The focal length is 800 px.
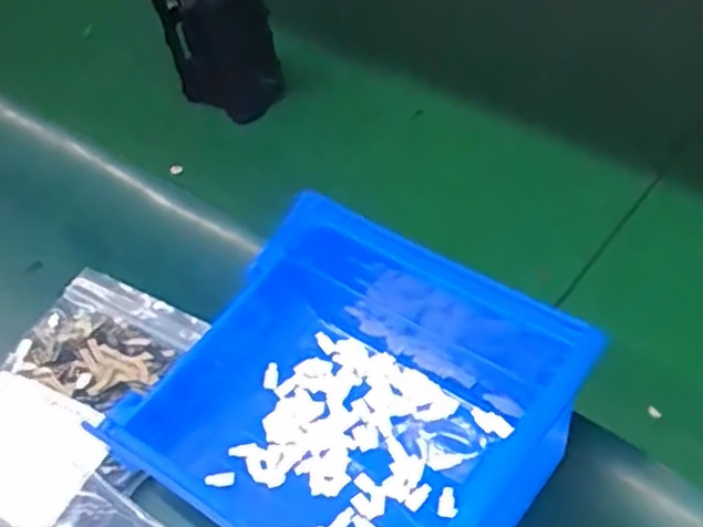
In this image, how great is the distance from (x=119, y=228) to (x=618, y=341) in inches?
8.88

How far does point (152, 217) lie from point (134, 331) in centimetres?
5.3

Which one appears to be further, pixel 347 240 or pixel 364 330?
pixel 364 330

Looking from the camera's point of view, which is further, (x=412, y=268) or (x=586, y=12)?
(x=586, y=12)

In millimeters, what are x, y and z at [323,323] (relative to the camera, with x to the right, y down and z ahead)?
(-11, 25, 322)

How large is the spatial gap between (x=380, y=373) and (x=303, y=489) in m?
0.054

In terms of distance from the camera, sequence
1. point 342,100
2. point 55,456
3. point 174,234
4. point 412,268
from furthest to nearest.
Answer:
1. point 342,100
2. point 174,234
3. point 55,456
4. point 412,268

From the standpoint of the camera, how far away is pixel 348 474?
0.937ft

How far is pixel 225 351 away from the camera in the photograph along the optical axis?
30.4 centimetres

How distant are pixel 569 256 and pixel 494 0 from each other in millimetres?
229

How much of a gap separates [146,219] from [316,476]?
0.487 feet

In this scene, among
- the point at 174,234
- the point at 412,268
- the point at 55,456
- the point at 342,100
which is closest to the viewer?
the point at 412,268

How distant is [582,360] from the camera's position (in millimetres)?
229

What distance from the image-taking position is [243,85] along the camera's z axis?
432 mm

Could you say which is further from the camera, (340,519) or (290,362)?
(290,362)

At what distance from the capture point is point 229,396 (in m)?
0.303

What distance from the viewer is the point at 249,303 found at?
0.307 metres

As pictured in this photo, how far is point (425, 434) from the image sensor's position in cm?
28.4

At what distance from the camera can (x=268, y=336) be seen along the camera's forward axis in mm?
313

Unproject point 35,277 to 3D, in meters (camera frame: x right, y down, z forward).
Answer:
(-0.151, 0.008, 0.394)

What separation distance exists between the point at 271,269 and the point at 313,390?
0.049 metres

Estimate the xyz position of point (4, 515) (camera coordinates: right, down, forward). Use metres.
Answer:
(-0.125, 0.091, 0.288)

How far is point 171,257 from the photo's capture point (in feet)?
1.223
